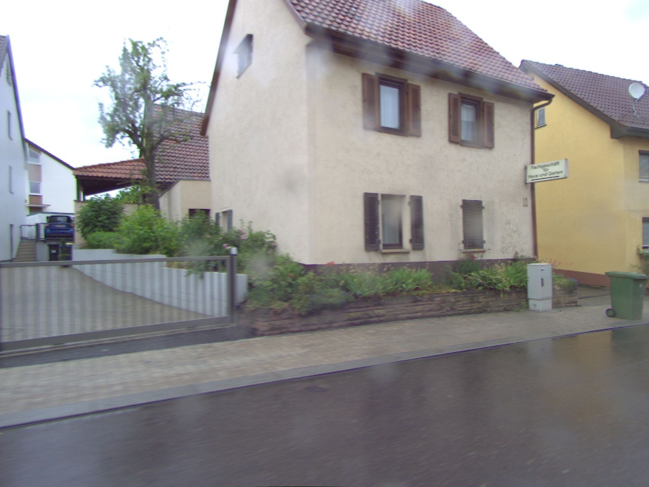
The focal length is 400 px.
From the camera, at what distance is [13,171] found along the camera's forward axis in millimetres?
21448

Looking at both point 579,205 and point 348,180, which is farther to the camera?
point 579,205

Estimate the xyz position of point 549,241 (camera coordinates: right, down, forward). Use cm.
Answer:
(964, -8, 1775)

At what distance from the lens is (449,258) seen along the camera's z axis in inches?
414

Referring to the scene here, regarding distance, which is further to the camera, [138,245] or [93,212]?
[93,212]

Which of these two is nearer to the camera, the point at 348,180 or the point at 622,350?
the point at 348,180

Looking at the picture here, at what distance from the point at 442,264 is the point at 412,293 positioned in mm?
1564

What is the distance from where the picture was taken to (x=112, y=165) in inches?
723

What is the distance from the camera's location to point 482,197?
442 inches

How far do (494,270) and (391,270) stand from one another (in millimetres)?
2963

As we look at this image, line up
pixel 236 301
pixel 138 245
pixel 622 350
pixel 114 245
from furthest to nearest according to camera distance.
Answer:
pixel 114 245, pixel 138 245, pixel 622 350, pixel 236 301

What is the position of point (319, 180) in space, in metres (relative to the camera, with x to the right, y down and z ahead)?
(-0.13, -1.28, 8.48)

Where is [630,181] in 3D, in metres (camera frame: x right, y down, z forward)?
(11.43, -2.24, 15.62)

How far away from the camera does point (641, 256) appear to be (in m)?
15.7

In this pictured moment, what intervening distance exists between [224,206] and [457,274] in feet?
24.4

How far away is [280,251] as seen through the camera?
30.3 feet

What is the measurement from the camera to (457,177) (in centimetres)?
1075

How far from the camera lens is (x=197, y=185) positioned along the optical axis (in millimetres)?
14399

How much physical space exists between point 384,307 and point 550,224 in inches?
503

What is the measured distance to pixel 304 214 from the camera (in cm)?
835

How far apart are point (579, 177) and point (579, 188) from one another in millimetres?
422

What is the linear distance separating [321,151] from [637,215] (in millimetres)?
13774

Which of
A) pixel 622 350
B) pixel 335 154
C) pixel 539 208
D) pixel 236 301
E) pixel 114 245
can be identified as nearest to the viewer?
pixel 236 301
